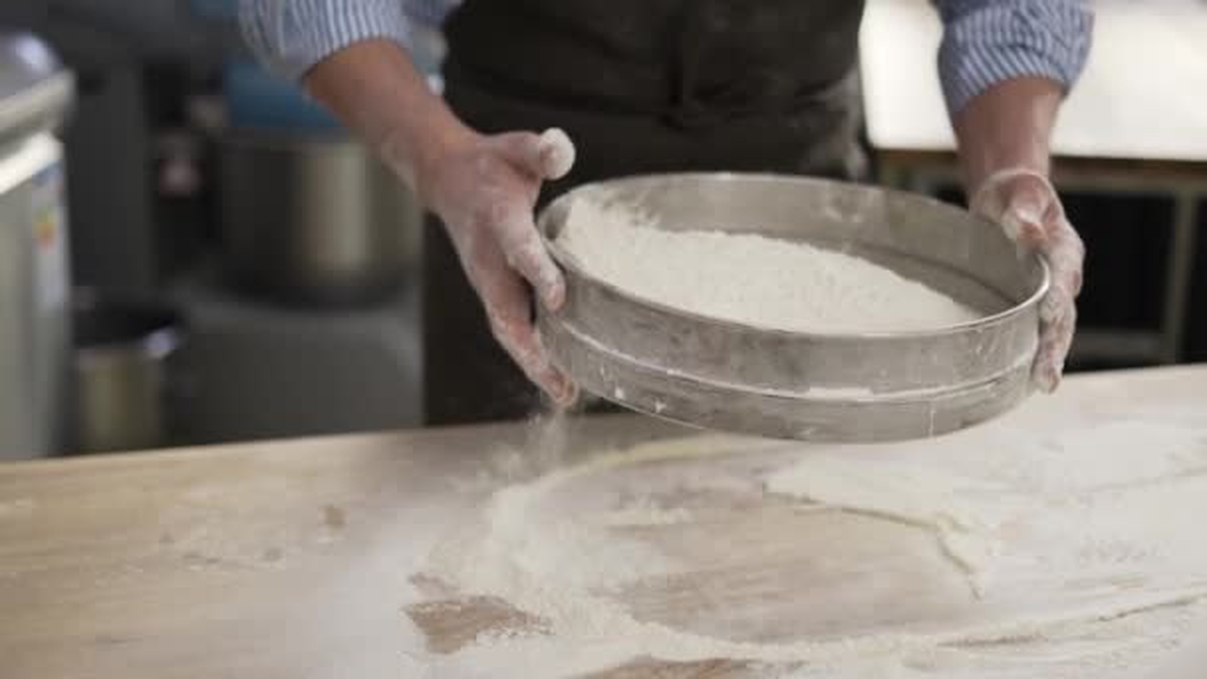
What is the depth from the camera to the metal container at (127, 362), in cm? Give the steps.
Edge pixels: (122, 300), (122, 451)
Actual size parallel to the image plane ≈ 29.6 cm
Size in pixels = 451 - 300 = 151 px
Focal length ≈ 1360 px
Distance from the camera = focal length · actual size / size in pixels = 1360 · 29.6 / 151 = 266.6 cm
